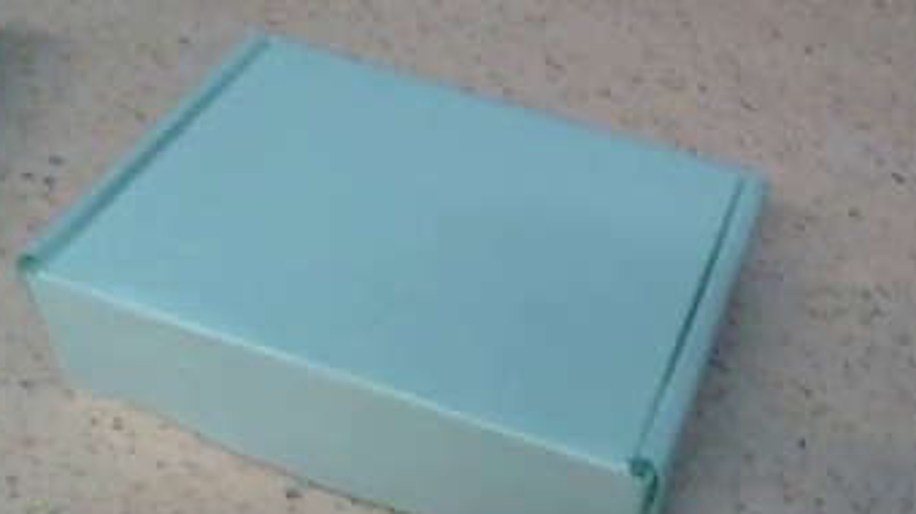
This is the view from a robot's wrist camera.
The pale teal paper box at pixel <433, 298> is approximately six inches in width.
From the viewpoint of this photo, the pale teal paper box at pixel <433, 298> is nine inches away.
